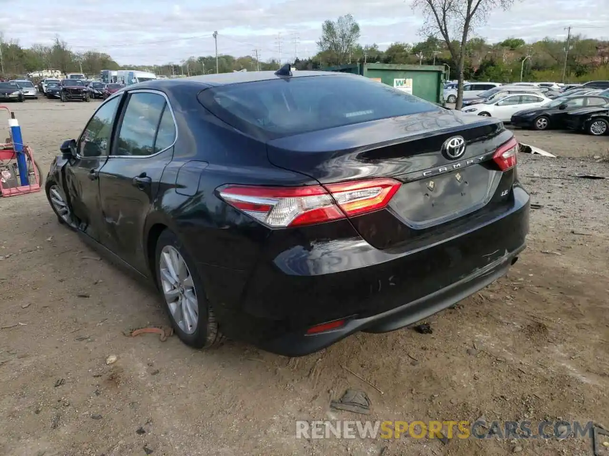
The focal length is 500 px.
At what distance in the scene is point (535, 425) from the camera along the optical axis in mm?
2324

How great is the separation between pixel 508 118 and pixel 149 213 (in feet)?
69.8

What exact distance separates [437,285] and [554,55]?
85.1 metres

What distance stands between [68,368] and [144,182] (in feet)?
3.97

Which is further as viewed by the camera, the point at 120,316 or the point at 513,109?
the point at 513,109

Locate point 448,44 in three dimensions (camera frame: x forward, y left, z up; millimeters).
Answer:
(20516, -5959, 7595)

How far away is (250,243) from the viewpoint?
229cm

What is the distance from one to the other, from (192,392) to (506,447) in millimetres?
1600

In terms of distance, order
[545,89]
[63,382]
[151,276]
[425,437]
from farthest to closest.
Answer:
1. [545,89]
2. [151,276]
3. [63,382]
4. [425,437]

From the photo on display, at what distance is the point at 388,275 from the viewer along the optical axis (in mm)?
2307

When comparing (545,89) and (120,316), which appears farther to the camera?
(545,89)

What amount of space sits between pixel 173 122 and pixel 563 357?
2667mm

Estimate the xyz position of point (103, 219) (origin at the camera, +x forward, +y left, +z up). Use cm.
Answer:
(393, 160, 7)

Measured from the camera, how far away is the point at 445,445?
2256 mm

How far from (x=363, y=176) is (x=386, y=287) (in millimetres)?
535

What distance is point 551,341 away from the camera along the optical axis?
9.86 feet

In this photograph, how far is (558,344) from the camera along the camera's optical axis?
2965 mm

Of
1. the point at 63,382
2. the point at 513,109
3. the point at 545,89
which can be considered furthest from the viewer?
the point at 545,89

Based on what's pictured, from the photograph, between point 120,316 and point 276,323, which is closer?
point 276,323

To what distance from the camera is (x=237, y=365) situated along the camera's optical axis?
2939 mm

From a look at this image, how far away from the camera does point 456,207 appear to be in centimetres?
256

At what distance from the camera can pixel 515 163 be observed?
2.96 m

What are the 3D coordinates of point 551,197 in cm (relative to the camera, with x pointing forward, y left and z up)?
(640, -319, 39)
